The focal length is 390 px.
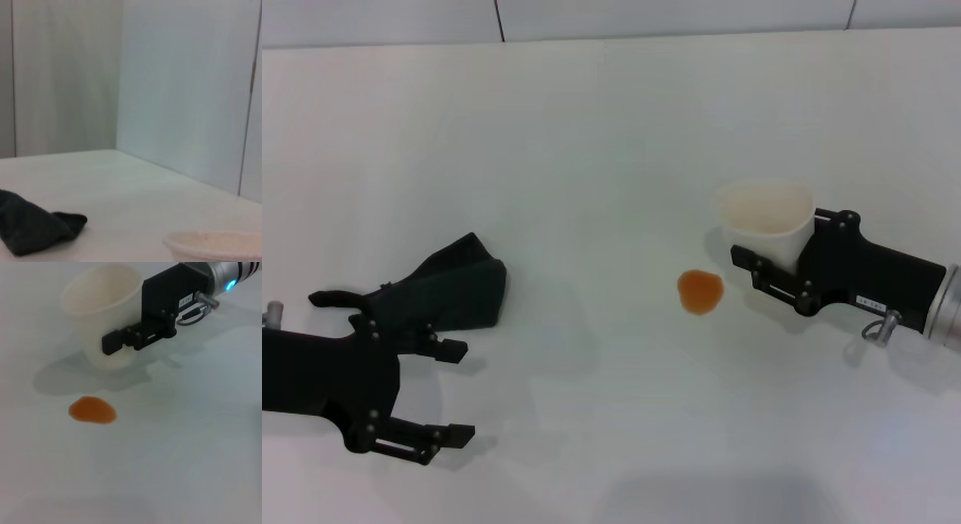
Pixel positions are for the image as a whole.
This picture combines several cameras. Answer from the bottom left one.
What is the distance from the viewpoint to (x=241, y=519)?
11.57 inches

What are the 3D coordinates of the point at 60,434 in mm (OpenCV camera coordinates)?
(-61, 36, 342)

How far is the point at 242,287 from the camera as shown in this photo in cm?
72.4

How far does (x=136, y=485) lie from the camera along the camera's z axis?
1.008 feet

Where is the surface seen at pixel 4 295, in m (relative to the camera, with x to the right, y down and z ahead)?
(-0.177, -0.137, 0.558)

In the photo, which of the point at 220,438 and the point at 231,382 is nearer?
the point at 220,438

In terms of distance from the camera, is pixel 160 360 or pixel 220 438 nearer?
pixel 220 438

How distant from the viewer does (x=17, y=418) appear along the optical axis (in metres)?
0.351

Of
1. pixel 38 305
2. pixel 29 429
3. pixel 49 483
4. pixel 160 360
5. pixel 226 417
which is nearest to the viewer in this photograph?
pixel 49 483

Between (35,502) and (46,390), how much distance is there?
137 millimetres

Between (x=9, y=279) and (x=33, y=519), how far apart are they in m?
0.441

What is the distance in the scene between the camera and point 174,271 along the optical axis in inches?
15.15

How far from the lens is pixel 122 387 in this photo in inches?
16.25

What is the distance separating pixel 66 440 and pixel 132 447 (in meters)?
0.057

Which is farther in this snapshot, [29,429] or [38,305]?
[38,305]

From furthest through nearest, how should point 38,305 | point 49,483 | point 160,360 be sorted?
point 38,305, point 160,360, point 49,483

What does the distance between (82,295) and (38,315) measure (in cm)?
16.6

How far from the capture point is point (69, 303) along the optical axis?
36.0 cm

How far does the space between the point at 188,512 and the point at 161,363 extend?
21.3 cm

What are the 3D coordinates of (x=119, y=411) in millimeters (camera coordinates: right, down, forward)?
(-11, 18, 379)

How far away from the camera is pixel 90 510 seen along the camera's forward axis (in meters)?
0.283

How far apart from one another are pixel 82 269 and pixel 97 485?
0.485m

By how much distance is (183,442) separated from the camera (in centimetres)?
35.5
